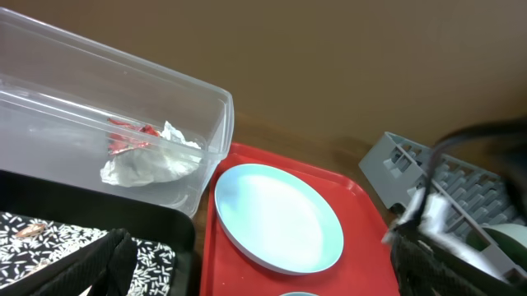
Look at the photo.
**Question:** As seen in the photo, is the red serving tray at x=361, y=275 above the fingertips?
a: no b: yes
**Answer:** a

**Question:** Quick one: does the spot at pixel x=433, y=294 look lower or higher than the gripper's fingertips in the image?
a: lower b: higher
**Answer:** a

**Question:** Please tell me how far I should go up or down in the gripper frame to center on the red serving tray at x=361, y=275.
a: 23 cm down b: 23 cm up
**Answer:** a

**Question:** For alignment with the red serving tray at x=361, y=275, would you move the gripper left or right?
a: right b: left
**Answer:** a

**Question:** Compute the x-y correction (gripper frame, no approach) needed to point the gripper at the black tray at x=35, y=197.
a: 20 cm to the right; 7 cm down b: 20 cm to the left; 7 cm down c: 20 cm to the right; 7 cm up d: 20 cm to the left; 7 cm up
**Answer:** b

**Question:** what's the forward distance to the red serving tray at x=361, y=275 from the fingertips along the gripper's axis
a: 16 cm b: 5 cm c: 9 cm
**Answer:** a

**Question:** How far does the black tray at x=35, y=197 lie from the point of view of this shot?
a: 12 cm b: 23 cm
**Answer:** b

